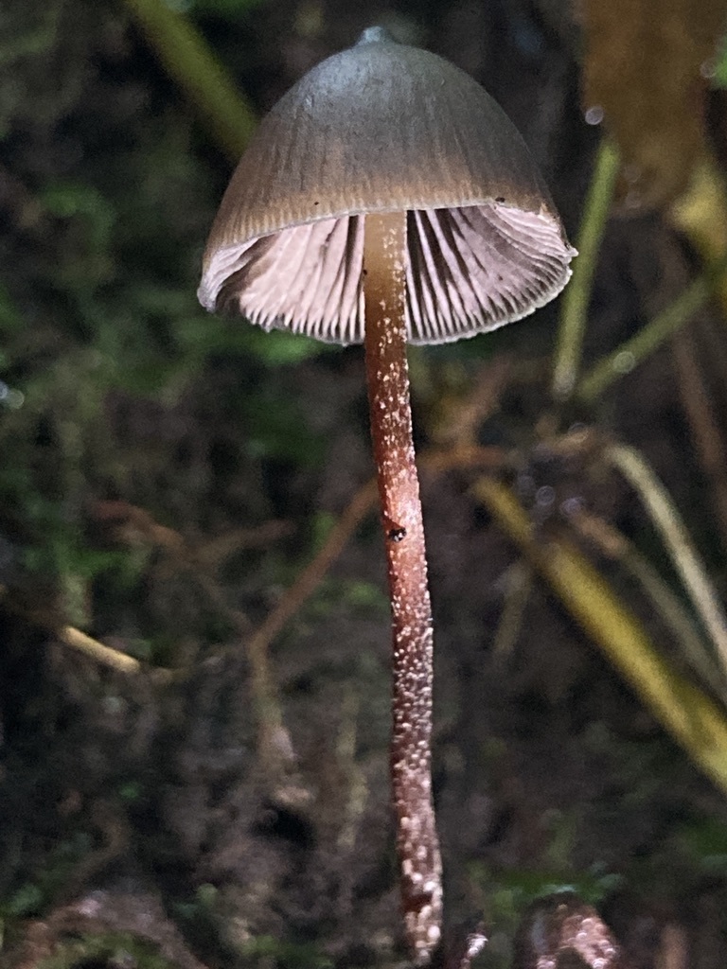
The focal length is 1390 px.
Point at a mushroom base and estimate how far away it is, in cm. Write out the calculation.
Position in the image: (404, 578)
Opposite edges: (381, 218), (421, 962)
Size in pixels = √((421 - 381)² + (962 - 218)²) = 745 px
Physical size ≈ 4.4 cm
Depth = focal length × physical size / size in pixels = 1390 × 4.4 / 745 = 8.2 cm
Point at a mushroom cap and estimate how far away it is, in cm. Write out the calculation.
Position in the image: (384, 167)
Opposite edges: (218, 213), (547, 196)
Size in pixels = √((547 - 218)² + (213 - 196)²) = 329 px
Physical size ≈ 1.8 cm
Depth = focal length × physical size / size in pixels = 1390 × 1.8 / 329 = 7.6 cm
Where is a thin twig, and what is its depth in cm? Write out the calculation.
Position in the image: (583, 273)
Opposite edges: (558, 401), (609, 142)
Size in pixels = √((609 - 558)² + (401 - 142)²) = 264 px
Physical size ≈ 2.1 cm
Depth = focal length × physical size / size in pixels = 1390 × 2.1 / 264 = 11.1 cm
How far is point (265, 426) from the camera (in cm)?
11.3
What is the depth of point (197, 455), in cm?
11.1
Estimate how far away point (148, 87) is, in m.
0.115
